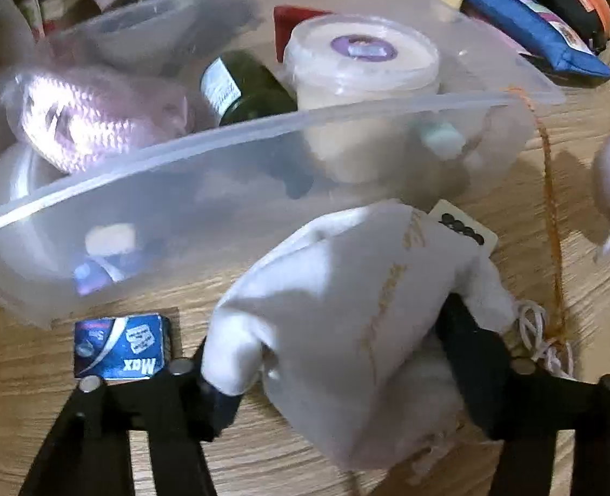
which one closer to camera, the point at <170, 244> or the point at <367, 344>?
The point at <367, 344>
which one closer to camera, the point at <118, 292> or the point at <133, 209>?
The point at <133, 209>
which one closer to camera, the point at <368, 70> or the point at <442, 101>?
The point at <442, 101>
